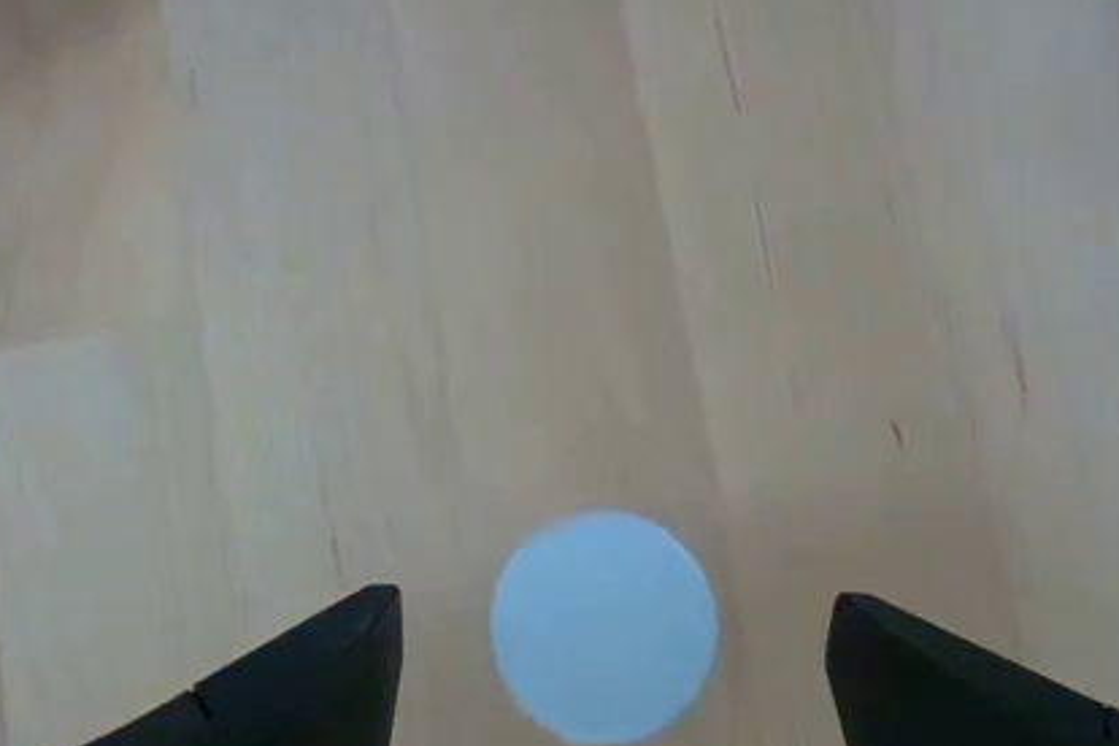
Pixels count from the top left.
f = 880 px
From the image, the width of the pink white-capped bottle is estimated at 1.0 inches.
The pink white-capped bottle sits 3.9 inches from the camera.
